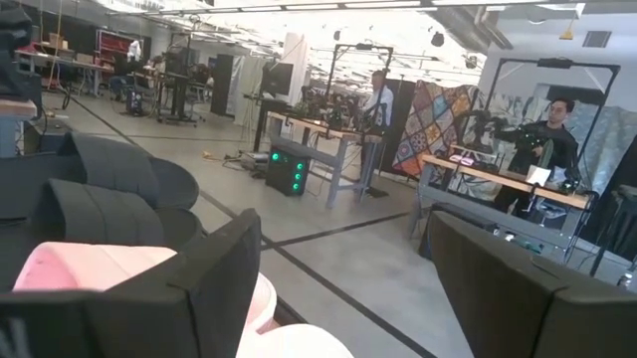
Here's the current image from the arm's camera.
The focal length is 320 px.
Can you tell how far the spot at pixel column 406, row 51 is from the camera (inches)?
Somewhere near 182.6in.
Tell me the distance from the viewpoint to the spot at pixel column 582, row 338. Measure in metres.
Looks like 0.054m.
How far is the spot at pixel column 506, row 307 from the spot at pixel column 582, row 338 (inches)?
Close to 0.7in.
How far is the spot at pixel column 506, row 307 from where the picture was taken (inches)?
Roughly 2.8in.
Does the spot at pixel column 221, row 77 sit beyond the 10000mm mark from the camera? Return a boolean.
False
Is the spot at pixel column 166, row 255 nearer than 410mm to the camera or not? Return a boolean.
True
